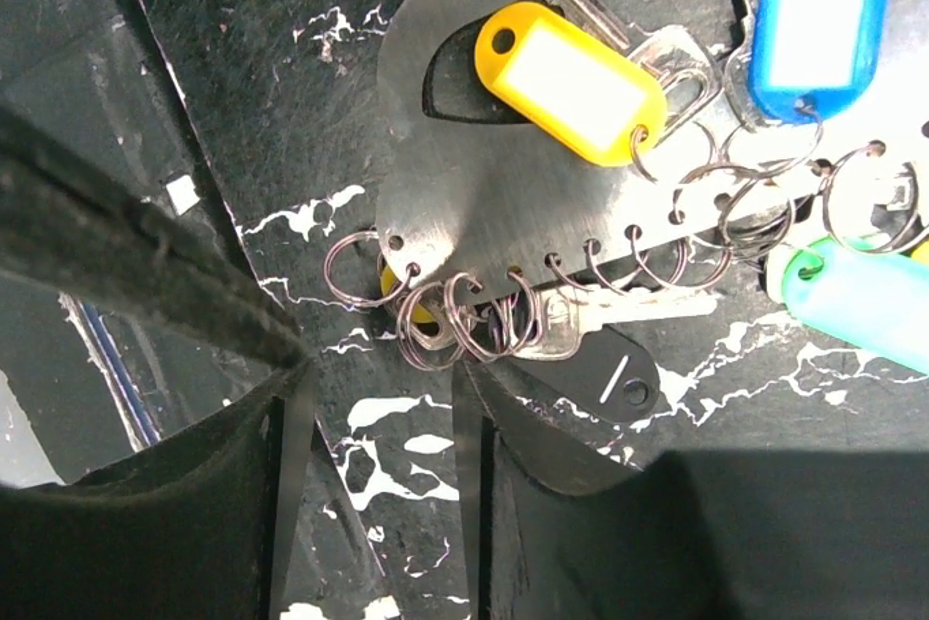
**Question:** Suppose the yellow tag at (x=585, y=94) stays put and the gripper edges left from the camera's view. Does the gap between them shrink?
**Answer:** no

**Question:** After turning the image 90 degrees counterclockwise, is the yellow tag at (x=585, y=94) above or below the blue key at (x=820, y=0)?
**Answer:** below

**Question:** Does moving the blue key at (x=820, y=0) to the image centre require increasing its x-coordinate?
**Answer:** no

